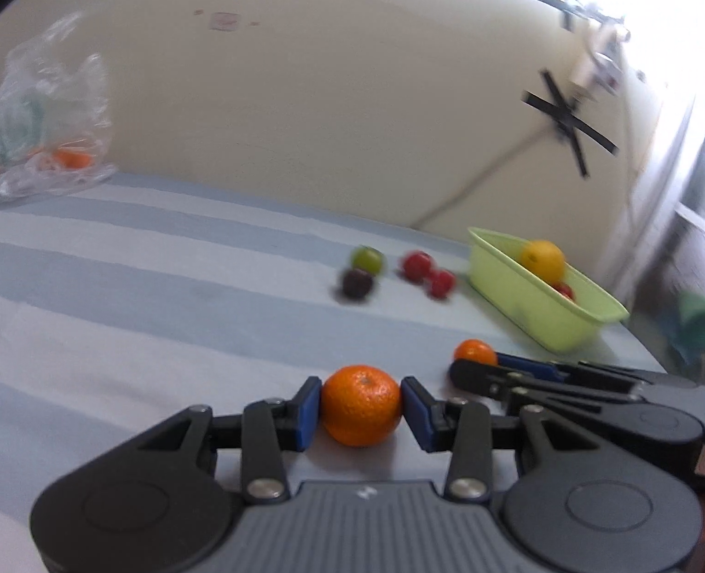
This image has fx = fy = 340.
Report the depth value at pixel (92, 314). Roughly is fine.
Answer:
16 centimetres
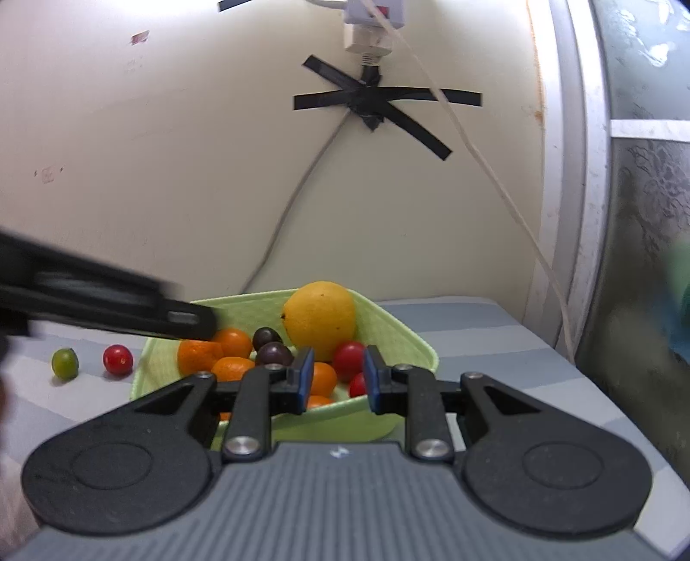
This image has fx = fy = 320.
Report the depth value at pixel (576, 384). Roughly is fine.
Answer:
20 centimetres
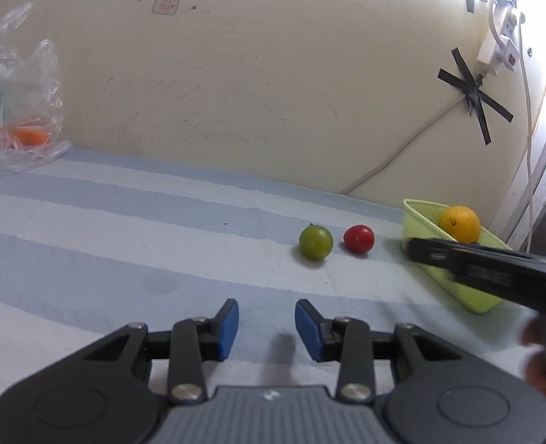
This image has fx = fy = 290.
Report the depth value at pixel (164, 74). Roughly is fine.
Answer:
32 centimetres
